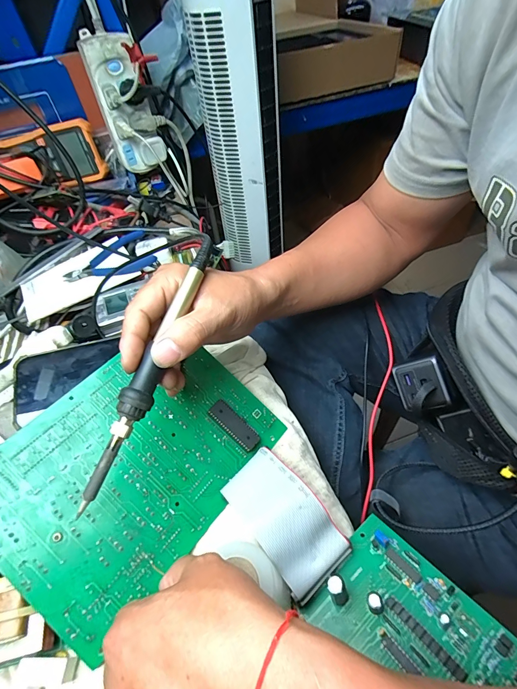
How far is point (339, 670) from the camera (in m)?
0.140

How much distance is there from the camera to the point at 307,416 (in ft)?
1.305

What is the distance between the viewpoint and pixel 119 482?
272 mm

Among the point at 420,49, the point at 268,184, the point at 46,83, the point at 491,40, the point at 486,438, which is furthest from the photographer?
the point at 420,49

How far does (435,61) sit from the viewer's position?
25.9 centimetres

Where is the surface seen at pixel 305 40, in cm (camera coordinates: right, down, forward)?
(11.2, -73.3, 83.3)

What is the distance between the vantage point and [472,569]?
0.365 meters

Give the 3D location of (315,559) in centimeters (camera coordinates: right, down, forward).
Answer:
(4.0, 15.1, 24.3)

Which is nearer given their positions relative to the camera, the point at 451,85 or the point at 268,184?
the point at 451,85

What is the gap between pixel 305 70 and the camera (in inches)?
27.34

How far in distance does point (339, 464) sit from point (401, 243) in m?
0.257

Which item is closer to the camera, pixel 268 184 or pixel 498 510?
pixel 498 510

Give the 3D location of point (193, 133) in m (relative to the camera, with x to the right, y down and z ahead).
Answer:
(-0.131, -0.427, 0.698)

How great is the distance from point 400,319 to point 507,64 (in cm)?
28.3

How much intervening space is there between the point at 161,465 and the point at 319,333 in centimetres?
24.3

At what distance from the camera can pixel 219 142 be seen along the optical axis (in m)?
0.665

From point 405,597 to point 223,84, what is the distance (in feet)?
2.353

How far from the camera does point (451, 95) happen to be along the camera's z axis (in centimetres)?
25.7

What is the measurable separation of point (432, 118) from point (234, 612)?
365mm

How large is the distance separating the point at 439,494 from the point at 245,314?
12.31 inches

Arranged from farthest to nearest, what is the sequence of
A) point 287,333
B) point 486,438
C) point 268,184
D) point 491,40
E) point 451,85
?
point 268,184, point 287,333, point 486,438, point 451,85, point 491,40

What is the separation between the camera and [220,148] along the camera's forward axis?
2.206 feet

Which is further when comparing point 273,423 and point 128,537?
point 273,423
